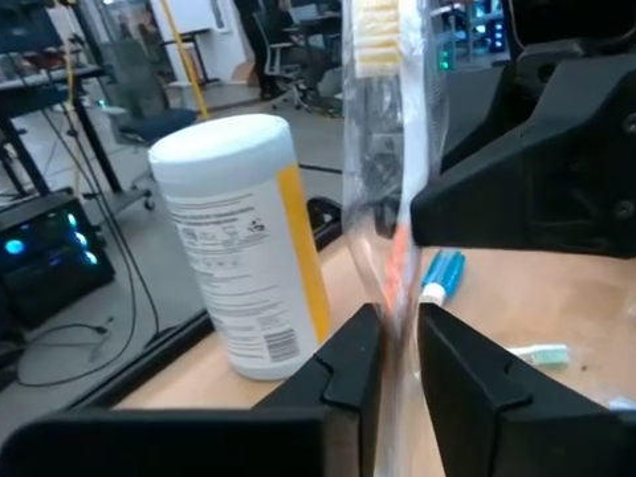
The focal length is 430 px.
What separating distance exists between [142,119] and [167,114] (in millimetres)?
194

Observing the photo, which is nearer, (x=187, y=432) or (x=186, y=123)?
(x=187, y=432)

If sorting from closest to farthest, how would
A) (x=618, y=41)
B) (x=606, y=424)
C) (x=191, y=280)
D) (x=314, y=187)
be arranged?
1. (x=606, y=424)
2. (x=618, y=41)
3. (x=191, y=280)
4. (x=314, y=187)

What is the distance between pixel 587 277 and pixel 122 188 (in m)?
3.413

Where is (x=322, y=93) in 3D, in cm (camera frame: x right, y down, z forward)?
(6.2, -160.7, 478.2)

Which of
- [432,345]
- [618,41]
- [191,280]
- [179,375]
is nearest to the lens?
[432,345]

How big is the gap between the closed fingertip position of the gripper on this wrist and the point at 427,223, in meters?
0.025

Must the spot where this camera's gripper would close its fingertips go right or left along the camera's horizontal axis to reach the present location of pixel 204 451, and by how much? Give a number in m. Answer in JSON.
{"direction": "left", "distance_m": 0.030}

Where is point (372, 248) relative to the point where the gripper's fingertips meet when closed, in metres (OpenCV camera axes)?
(-0.006, -0.018, 0.002)

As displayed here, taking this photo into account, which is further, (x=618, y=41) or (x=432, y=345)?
(x=618, y=41)

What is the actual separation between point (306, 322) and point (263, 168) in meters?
0.141

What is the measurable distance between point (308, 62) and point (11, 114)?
3024mm

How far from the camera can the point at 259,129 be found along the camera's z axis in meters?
0.320

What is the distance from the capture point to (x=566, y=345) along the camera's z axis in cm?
35.2

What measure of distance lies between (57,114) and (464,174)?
11.891 ft

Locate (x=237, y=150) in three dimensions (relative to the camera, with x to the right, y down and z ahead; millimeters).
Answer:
(-53, -59, 296)

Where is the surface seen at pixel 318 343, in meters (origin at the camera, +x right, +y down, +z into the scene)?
(0.001, 0.095, 0.390)

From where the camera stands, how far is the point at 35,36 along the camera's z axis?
250.3 cm

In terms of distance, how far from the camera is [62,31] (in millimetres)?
2631

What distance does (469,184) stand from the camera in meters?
0.103

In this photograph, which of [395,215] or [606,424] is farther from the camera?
[395,215]

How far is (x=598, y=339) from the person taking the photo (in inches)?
13.71

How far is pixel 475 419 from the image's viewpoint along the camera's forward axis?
66 millimetres

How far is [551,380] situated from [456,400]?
1.8 centimetres

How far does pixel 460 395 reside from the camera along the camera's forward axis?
7.2 cm

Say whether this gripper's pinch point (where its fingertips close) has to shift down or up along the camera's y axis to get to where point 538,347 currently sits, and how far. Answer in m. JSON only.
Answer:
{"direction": "down", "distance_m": 0.072}

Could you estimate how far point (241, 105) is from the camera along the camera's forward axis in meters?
5.401
